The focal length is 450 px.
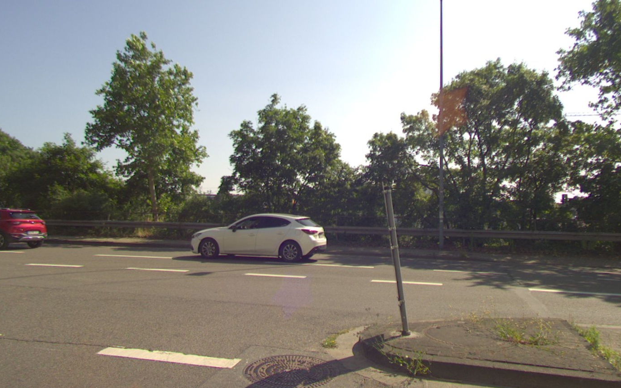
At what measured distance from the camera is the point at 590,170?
21.5 meters

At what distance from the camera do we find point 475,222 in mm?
17999

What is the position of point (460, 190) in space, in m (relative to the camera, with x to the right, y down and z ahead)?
(6.23, -0.16, 18.54)

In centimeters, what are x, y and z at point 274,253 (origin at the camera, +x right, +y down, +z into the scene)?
(-108, 173, 1349)

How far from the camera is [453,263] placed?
1432 centimetres

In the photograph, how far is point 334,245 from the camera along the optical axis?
12.9 metres

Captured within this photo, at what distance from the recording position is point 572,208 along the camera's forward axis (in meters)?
16.8

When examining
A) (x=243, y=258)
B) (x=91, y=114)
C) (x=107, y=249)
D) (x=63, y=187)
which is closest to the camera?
(x=243, y=258)

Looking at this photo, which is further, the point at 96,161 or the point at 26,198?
the point at 96,161

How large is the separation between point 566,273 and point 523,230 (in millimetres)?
5738

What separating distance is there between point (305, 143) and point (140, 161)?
9.59 meters

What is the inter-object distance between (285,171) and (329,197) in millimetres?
2693

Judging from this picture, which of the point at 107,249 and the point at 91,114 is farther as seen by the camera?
the point at 91,114

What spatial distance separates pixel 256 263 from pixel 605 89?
18.6 m

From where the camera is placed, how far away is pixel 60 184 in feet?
93.2

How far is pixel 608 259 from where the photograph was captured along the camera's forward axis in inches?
604

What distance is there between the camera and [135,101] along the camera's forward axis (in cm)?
2316

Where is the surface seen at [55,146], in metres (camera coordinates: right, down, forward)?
(-14.82, -2.72, 26.23)

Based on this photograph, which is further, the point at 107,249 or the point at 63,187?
the point at 63,187

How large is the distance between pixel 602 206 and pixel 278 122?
14291 millimetres

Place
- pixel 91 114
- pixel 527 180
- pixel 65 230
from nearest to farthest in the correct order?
1. pixel 65 230
2. pixel 527 180
3. pixel 91 114

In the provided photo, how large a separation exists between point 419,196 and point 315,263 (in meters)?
12.5

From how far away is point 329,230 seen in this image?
13.1 metres
